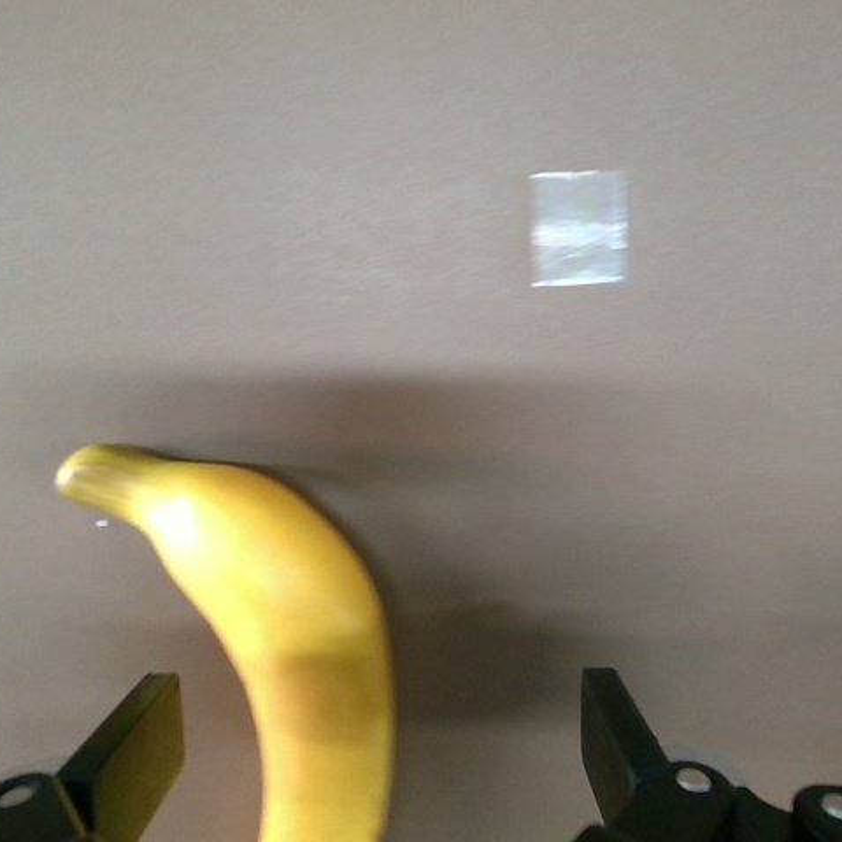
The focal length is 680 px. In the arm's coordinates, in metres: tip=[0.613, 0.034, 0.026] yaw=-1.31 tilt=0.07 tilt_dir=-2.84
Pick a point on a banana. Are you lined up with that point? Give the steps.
Banana: at (279, 586)
Where the gripper would land: (389, 647)
Gap right in the picture ≈ -0.026 m
Gap up in the picture ≈ 0.022 m
Picture right, in the arm's axes = (cos(yaw), sin(yaw)) = (cos(-1.31), sin(-1.31)) = (0.258, -0.966)
Picture up, in the arm's axes = (-sin(yaw), cos(yaw)) = (0.966, 0.258)
Move = gap right × picture right + gap up × picture up = -0.026 × (0.258, -0.966) + 0.022 × (0.966, 0.258) = (0.015, 0.031) m
Target = tip + move = (0.613, 0.034) + (0.015, 0.031) = (0.628, 0.065) m
Distance to move = √(0.015² + 0.031²) = 0.034 m
Lined up (within 0.02 m)? 0.034 ≥ 0.02, so no
